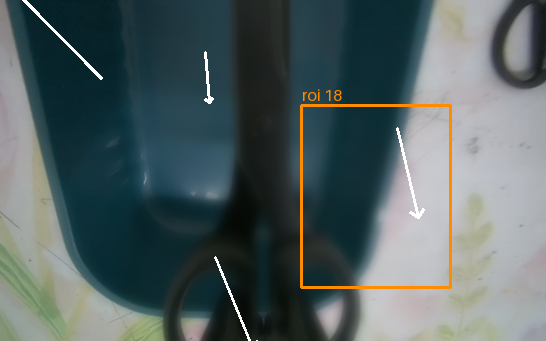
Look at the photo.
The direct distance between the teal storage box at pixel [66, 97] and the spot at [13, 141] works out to 4 inches.
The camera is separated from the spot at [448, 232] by 9 inches.
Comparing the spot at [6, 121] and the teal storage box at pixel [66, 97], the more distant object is the spot at [6, 121].
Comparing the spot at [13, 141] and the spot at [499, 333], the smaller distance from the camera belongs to the spot at [13, 141].
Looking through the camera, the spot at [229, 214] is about 4 inches away.
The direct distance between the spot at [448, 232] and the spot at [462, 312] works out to 4 inches.
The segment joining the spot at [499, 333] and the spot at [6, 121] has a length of 19 inches.
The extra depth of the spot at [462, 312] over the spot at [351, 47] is 4 inches.
